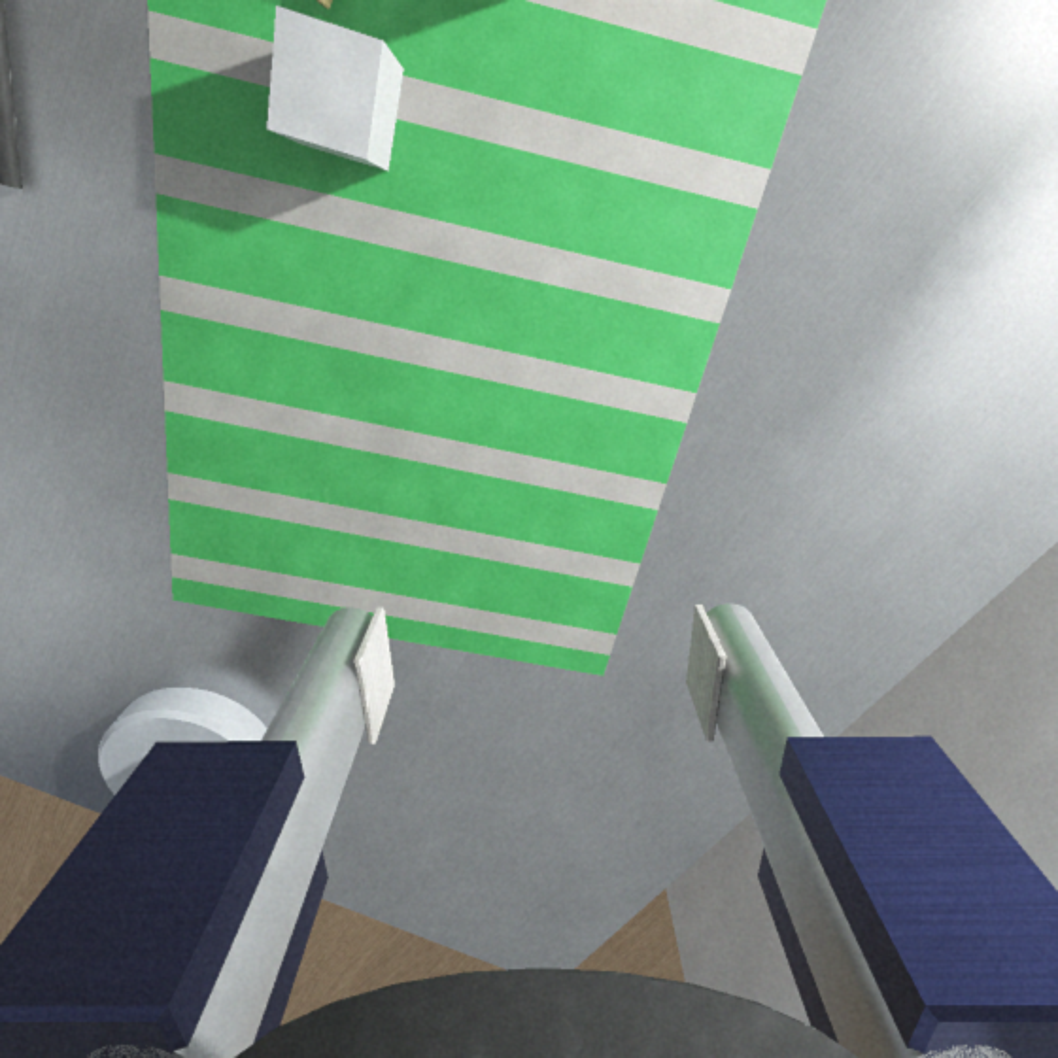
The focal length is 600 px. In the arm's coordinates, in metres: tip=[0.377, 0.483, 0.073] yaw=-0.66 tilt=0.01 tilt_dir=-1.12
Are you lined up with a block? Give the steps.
Block: pixel (333, 89)
Spot straight below the gripper: (535, 463)
Error right in the image ≈ -0.062 m
Error up in the image ≈ 0.134 m
Image right, in the arm's axes = (cos(yaw), sin(yaw)) = (cos(-0.66), sin(-0.66)) = (0.790, -0.613)
Image up, in the arm's axes = (-sin(yaw), cos(yaw)) = (0.613, 0.790)
Move = error right × image right + error up × image up = -0.062 × (0.790, -0.613) + 0.134 × (0.613, 0.790) = (0.033, 0.144) m
Target = tip + move = (0.377, 0.483) + (0.033, 0.144) = (0.410, 0.627) m
Distance to move = √(0.033² + 0.144²) = 0.148 m
Lined up (within 0.02 m)? 0.148 ≥ 0.02, so no
